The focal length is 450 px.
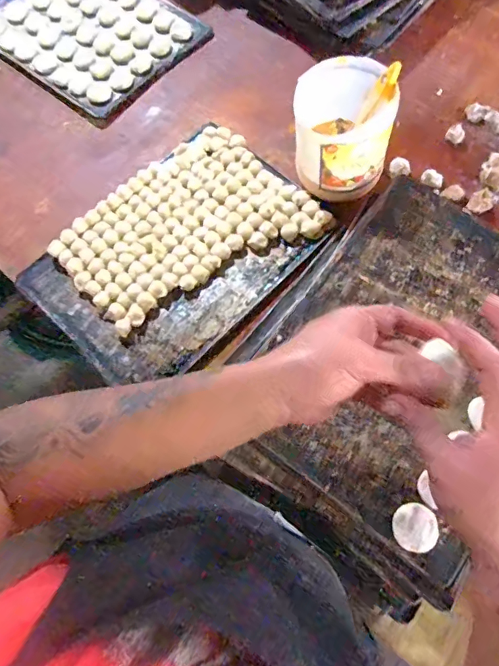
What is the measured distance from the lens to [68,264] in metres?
0.730

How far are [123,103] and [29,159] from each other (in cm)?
20.8

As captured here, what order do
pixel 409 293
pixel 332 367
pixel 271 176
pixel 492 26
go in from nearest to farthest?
pixel 332 367 < pixel 409 293 < pixel 271 176 < pixel 492 26

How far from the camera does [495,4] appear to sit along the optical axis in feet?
2.837

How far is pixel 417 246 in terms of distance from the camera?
0.644m

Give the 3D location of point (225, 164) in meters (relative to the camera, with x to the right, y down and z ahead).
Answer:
(-0.041, -0.302, 0.775)

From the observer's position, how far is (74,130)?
857 millimetres

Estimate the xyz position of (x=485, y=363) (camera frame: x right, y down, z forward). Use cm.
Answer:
(16.8, 2.0, 31.0)

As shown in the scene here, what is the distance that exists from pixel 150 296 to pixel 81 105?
45.0cm

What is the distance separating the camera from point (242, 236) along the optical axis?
2.368ft

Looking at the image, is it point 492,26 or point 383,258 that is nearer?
point 383,258

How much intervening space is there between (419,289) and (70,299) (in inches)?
20.79

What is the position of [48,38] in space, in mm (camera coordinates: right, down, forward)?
(-429, -635, 940)

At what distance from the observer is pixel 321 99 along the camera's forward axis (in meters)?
0.649

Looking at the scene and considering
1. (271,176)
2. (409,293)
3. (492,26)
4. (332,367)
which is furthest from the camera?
(492,26)

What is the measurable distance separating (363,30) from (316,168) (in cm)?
35.1

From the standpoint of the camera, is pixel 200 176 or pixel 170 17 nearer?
pixel 200 176

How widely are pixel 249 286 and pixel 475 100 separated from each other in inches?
22.09

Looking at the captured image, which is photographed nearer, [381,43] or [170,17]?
[381,43]

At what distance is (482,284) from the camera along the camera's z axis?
606mm

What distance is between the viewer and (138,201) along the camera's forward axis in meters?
0.757

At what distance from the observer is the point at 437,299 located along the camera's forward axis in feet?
2.001

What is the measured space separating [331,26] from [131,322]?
0.643 m
